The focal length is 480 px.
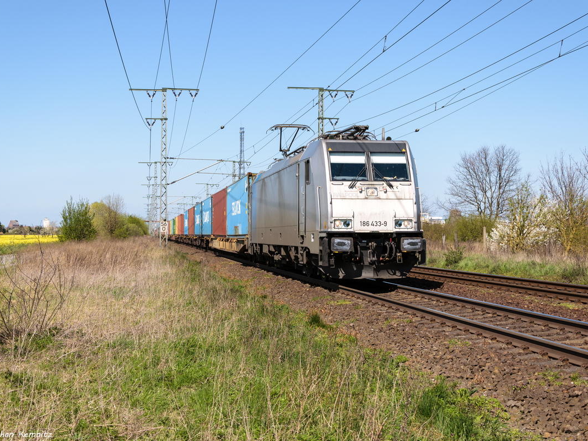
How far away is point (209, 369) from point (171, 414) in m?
1.32

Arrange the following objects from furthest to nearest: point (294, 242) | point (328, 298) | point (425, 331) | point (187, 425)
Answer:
point (294, 242) > point (328, 298) > point (425, 331) > point (187, 425)

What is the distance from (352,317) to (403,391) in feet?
13.8

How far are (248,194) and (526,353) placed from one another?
15.9 meters

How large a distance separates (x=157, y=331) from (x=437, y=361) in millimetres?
3703

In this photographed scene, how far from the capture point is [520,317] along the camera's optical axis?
821 centimetres

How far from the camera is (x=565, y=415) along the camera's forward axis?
4.19 metres

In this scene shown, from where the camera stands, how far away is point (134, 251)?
78.2 feet

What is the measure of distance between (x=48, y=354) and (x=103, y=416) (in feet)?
6.90

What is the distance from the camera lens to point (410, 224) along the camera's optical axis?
452 inches

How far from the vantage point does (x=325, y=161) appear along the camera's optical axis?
1137cm

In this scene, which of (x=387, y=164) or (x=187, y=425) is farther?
(x=387, y=164)

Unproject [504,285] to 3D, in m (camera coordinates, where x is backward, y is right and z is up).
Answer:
(-11.93, 5.28, -1.64)

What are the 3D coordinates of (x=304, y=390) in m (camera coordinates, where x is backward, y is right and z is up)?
(-4.27, 0.09, -1.52)

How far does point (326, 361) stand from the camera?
566 cm

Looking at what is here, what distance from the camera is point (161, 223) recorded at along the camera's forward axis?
101 ft

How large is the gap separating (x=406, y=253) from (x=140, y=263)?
11.5 meters

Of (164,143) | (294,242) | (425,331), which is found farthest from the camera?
(164,143)

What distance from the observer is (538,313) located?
8166mm

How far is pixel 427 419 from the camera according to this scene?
4.25m

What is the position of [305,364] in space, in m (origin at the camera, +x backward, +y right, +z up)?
(-5.46, 0.13, -1.65)

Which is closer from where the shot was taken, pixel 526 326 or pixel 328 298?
pixel 526 326

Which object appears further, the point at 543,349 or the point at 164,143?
the point at 164,143
